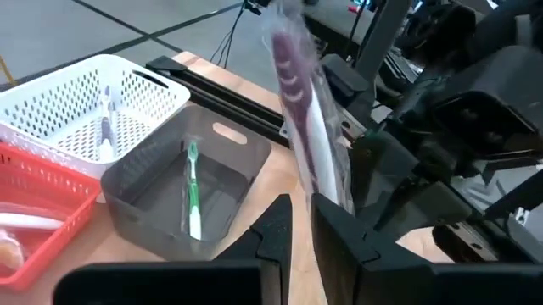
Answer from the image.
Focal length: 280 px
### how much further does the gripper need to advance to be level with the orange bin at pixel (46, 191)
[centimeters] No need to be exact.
Approximately 16 cm.

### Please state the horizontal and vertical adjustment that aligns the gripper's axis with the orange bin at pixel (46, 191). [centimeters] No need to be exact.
26 cm to the left and 8 cm down.

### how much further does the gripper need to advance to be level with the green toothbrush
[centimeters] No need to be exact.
Approximately 20 cm.

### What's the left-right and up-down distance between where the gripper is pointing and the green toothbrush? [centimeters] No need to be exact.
11 cm to the left and 14 cm down.

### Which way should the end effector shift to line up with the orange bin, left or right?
Left.

